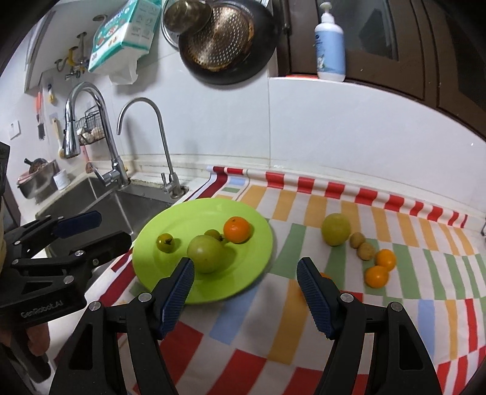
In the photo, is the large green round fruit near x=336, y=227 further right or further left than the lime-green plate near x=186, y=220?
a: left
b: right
b
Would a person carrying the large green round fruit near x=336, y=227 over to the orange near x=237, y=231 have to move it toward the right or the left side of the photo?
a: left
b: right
a
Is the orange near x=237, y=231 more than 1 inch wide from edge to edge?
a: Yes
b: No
a
